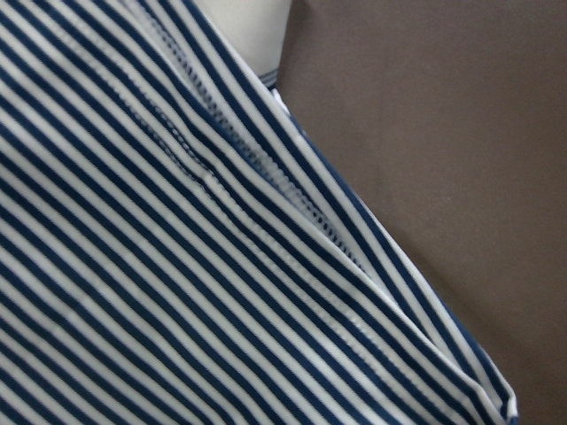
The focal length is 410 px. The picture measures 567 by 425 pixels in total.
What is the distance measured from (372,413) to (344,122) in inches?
3.75

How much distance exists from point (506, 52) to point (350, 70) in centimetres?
5.6

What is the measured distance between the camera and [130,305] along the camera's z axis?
0.421 feet

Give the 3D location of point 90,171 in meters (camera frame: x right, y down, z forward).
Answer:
(-0.061, -0.013, 0.128)

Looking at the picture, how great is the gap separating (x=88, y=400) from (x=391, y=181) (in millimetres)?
120

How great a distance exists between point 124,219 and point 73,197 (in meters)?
0.017

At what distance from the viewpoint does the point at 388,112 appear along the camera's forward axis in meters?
0.140

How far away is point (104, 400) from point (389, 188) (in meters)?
0.115

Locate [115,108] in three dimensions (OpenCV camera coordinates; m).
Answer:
(-0.054, -0.033, 0.130)

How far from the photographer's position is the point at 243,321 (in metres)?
0.129

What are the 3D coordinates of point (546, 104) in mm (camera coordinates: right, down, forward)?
(92, -37, 143)

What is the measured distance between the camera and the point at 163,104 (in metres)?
0.130

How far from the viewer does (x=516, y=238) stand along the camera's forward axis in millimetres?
142

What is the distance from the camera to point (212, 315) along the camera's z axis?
0.129 m

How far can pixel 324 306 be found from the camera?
133 millimetres

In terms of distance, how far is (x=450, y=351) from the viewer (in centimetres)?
13.3

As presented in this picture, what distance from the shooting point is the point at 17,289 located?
126 mm

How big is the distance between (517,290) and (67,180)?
0.154 meters
